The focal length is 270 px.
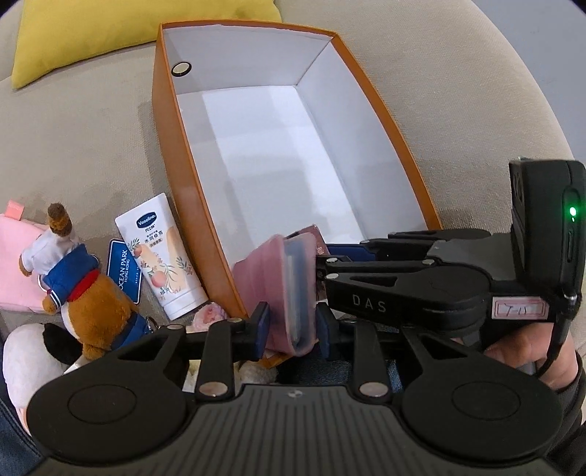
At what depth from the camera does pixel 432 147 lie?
0.882 ft

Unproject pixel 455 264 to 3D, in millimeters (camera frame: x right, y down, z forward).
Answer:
(84, 12, 126)

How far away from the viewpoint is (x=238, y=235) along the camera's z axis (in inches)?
11.36

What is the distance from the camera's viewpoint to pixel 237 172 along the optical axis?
0.303 meters

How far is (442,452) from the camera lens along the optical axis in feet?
0.117

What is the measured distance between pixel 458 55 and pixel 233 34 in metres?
0.257

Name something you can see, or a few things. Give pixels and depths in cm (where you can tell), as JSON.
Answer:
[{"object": "pink card holder", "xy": [284, 278], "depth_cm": 13.6}, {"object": "orange box", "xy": [175, 175]}, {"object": "beige sofa", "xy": [457, 73], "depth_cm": 22.5}, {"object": "blue collar", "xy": [72, 272], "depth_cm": 14.6}]

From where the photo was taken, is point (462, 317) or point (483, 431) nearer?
point (483, 431)

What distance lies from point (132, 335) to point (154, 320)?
44 millimetres

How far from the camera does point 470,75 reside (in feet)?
0.707

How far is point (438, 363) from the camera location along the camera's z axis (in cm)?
6.4

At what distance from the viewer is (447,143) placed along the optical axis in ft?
0.840

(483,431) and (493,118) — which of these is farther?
(493,118)

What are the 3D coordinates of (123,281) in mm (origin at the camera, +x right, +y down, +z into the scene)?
(-162, 38, 217)

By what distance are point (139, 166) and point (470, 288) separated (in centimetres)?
30.9

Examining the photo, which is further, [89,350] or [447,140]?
[447,140]

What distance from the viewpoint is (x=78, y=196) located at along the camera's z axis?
0.221 m

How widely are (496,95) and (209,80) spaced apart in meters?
0.344
